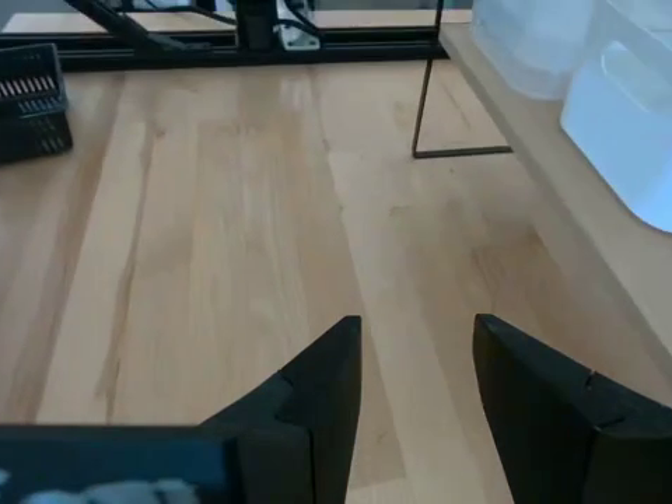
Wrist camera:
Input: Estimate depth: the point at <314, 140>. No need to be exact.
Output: 52 cm
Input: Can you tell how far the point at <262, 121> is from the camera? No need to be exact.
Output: 54 cm
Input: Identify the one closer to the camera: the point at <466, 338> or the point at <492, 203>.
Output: the point at <466, 338>
